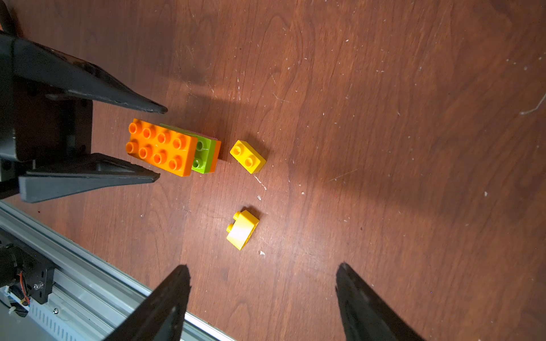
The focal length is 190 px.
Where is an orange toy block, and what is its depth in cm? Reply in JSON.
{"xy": [174, 151], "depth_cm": 16.0}
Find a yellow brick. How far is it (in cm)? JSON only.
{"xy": [248, 156], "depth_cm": 18.3}
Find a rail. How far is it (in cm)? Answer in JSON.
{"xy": [88, 266], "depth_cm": 30.7}
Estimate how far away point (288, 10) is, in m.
0.184
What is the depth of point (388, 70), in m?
0.160
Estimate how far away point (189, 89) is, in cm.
22.5
